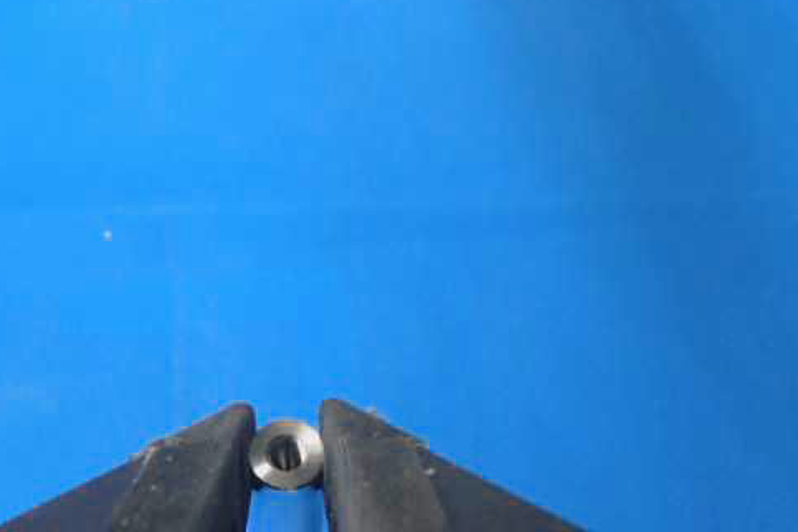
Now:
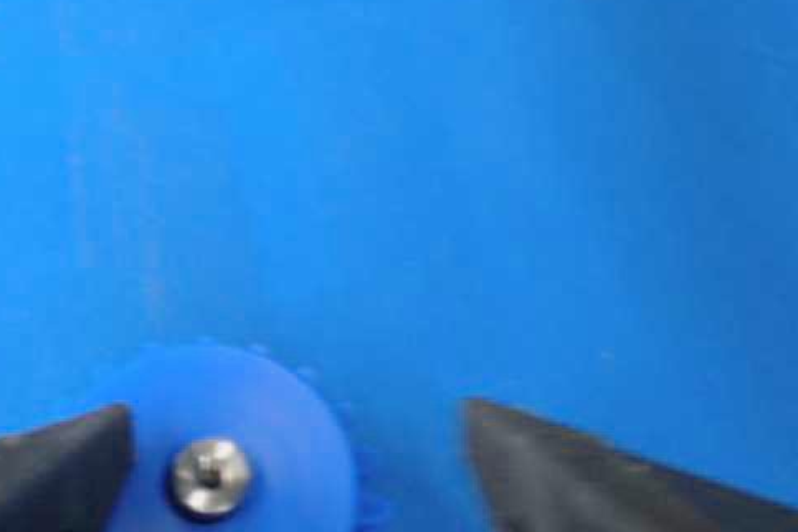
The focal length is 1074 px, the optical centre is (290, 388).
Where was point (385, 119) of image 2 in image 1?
[376, 361]
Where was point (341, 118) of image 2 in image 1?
[341, 359]
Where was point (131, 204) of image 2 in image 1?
[179, 424]
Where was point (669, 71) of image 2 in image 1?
[597, 326]
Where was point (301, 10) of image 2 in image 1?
[312, 273]
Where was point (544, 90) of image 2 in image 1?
[499, 339]
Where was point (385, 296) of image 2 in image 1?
hidden
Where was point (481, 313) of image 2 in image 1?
hidden
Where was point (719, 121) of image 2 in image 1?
[635, 366]
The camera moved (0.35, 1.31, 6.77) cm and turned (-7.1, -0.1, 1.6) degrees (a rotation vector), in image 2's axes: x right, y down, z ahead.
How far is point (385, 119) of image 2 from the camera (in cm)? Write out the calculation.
Same point in image 1: (376, 361)
Lens distortion: small
Corrected for the turn = (376, 361) rotated by (7.1, 0.1, -1.6) degrees = (376, 224)
Disparity in y = 224 - 119 = 105 px
Pixels from centre = 224 - 388 = -164 px
Depth = (focal length * move down - pixels from centre * move ahead) / disparity = (1074 * 1.31 - (-164) * 6.77) / 105 = (1406.94 - (-1110.28)) / 105 = 2517.22 / 105 = 24.0 cm
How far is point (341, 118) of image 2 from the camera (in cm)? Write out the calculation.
Same point in image 1: (341, 359)
Lens distortion: small
Corrected for the turn = (341, 359) rotated by (7.1, 0.1, -1.6) degrees = (341, 223)
Disparity in y = 223 - 118 = 105 px
Pixels from centre = 223 - 388 = -165 px
Depth = (focal length * move down - pixels from centre * move ahead) / disparity = (1074 * 1.31 - (-165) * 6.77) / 105 = (1406.94 - (-1117.05)) / 105 = 2523.99 / 105 = 24.0 cm
